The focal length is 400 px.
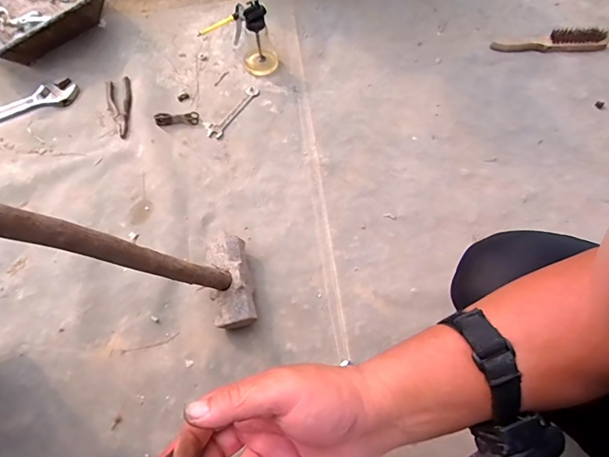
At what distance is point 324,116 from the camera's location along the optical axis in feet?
2.921

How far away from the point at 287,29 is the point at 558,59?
0.636 m

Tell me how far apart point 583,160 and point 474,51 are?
13.96 inches

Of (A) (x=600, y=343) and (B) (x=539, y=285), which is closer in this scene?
(A) (x=600, y=343)

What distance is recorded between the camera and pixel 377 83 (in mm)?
917

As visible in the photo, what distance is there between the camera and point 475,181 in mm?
793

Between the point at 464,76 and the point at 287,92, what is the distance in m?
0.408

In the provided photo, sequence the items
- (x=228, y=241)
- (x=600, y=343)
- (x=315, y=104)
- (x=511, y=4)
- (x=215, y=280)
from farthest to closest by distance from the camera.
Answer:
(x=511, y=4) → (x=315, y=104) → (x=228, y=241) → (x=215, y=280) → (x=600, y=343)

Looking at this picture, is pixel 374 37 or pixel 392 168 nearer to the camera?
pixel 392 168

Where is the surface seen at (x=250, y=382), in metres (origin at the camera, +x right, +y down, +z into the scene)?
(-0.033, 0.096, 0.254)

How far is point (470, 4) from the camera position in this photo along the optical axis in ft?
3.358

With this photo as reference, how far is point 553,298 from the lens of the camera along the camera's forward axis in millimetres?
277

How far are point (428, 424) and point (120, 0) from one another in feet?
4.026

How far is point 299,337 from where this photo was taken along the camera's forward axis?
2.214 feet

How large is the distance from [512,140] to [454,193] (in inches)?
7.06

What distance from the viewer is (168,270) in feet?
1.702

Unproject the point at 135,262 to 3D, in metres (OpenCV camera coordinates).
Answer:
(-0.193, 0.038, 0.469)

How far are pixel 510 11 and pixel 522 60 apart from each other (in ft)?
0.690

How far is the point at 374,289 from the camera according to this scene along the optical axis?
714mm

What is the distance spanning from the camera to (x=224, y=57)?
37.72 inches

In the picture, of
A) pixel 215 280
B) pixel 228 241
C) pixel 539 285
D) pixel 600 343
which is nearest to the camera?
pixel 600 343

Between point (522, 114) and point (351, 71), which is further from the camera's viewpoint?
point (351, 71)

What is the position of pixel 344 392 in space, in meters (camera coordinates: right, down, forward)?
(0.025, 0.105, 0.258)
